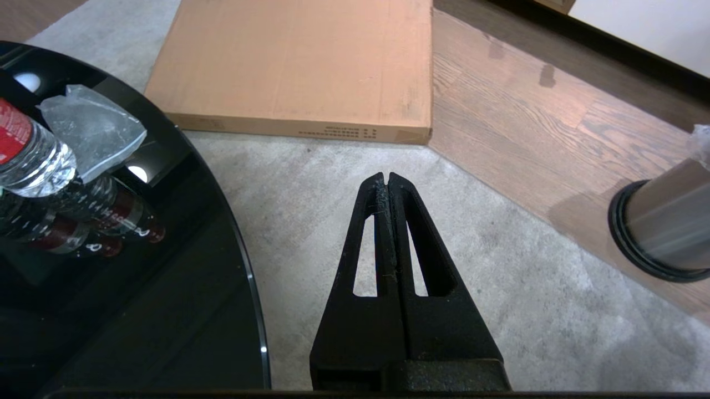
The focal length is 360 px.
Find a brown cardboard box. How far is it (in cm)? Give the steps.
Location: (307, 68)
Edge pixels: (152, 72), (431, 72)
Size in the image = 431 - 152 = 279 px
Physical size ≈ 69.6 cm
Distance from the camera = focal length · physical size / size in the image = 360 · 69.6 / 279 = 89.8 cm
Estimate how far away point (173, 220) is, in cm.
35.4
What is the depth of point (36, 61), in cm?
43.1
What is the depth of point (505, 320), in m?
0.723
